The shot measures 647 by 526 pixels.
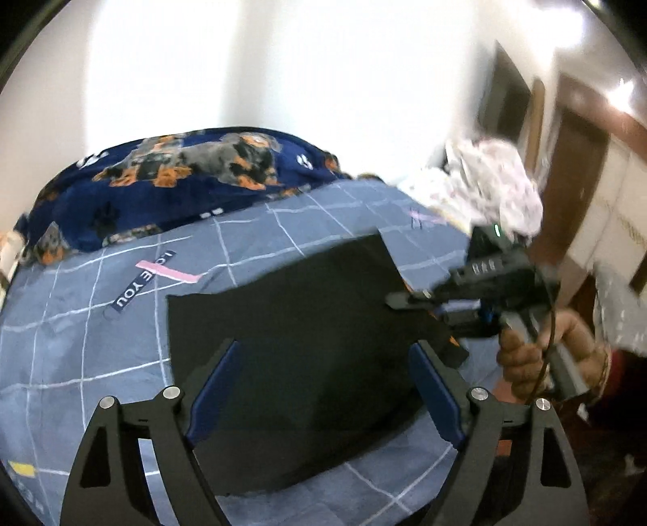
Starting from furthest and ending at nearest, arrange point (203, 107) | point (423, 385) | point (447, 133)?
point (447, 133) > point (203, 107) > point (423, 385)

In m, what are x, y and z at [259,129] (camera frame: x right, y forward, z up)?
(-0.173, 0.562, 0.382)

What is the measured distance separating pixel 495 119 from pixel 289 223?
1456 millimetres

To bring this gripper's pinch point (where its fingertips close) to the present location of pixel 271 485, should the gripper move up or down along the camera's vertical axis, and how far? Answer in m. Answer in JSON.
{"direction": "down", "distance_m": 0.137}

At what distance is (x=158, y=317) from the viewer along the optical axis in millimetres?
277

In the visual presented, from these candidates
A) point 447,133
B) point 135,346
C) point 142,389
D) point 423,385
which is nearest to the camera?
point 423,385

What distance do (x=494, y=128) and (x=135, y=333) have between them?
69.56 inches

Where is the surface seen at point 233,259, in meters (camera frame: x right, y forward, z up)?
(-0.149, 0.388, 0.024)

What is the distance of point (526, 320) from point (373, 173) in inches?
35.07

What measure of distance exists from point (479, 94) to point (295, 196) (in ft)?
4.388

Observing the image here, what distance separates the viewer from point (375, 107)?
29.29 inches

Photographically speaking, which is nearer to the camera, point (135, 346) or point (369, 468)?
point (369, 468)

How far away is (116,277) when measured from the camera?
309mm

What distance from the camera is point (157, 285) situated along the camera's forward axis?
0.318 metres

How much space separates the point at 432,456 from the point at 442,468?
1.8cm

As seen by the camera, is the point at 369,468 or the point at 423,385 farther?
the point at 369,468

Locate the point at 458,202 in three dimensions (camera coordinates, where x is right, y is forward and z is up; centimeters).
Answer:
(56.6, 91.3, 30.2)

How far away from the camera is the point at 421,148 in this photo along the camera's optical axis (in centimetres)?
99.4

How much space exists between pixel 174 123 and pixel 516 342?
76.5cm

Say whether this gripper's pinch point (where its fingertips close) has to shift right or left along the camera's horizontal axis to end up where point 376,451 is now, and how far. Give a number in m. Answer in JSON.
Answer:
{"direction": "right", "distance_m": 0.049}

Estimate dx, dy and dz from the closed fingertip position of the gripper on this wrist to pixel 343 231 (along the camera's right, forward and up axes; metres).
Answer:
(0.041, 0.378, 0.124)

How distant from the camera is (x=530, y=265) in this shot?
163 millimetres

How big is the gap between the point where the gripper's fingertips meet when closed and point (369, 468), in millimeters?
146

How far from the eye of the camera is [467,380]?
28.7cm

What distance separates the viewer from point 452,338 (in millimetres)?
247

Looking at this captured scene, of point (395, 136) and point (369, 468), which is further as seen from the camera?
point (395, 136)

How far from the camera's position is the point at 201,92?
443 mm
